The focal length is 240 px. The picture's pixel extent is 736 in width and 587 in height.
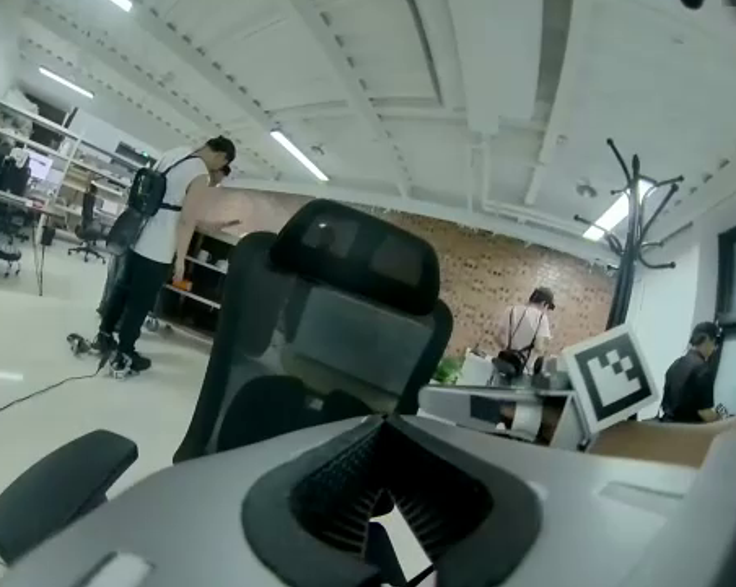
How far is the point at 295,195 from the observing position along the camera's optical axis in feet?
14.620

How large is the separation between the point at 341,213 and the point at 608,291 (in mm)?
3668

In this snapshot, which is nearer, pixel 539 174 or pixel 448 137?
pixel 539 174

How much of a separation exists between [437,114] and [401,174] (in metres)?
1.233

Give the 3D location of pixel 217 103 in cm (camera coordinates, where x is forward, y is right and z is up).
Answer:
(282.6, -223.7, 277.7)

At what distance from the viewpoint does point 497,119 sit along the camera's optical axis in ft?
4.824

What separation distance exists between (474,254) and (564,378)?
11.001ft

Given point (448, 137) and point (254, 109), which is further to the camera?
point (254, 109)

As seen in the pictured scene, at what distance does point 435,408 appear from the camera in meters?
0.190

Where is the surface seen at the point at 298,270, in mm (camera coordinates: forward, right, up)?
(485, -138, 46)

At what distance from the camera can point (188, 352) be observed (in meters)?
1.899

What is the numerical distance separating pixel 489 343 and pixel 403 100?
9.855 feet

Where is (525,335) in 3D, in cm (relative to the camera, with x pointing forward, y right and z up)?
(194.0, 140.7, -37.7)

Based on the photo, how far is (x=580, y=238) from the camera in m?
2.529

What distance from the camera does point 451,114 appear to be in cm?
202.1

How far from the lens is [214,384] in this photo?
1.364ft

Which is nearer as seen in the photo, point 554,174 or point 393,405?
point 393,405

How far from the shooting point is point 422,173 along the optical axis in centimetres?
326.7

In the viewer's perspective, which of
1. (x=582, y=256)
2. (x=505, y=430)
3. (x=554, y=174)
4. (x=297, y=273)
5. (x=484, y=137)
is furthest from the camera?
(x=582, y=256)

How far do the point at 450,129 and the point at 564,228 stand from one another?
179.1 centimetres

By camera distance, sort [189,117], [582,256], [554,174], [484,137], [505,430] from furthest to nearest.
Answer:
1. [189,117]
2. [582,256]
3. [554,174]
4. [484,137]
5. [505,430]

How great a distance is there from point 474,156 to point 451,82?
898 millimetres

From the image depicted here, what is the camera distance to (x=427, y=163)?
2987 millimetres
